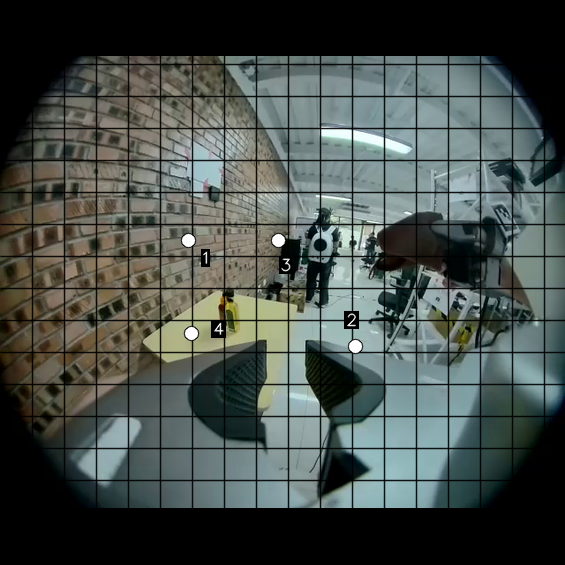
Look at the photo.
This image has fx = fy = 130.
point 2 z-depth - 1.38 m
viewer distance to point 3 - 2.56 m
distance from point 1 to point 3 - 2.04 m
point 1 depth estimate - 0.63 m
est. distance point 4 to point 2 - 1.64 m
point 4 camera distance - 0.51 m
